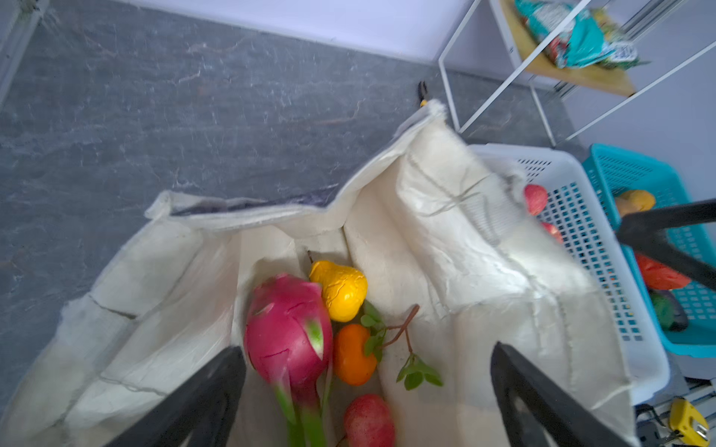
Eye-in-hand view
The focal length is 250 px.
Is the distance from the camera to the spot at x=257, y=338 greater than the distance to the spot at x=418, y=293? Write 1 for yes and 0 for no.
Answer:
0
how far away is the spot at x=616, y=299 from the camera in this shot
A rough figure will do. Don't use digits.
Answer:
Thirty-nine centimetres
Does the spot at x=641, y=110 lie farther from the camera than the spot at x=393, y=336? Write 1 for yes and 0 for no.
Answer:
1
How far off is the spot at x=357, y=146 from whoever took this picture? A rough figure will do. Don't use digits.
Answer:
Forty-six centimetres
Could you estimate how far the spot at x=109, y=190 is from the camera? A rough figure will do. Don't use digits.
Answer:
Thirty-three centimetres
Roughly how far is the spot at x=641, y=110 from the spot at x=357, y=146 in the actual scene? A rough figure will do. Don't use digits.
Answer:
Seventy centimetres
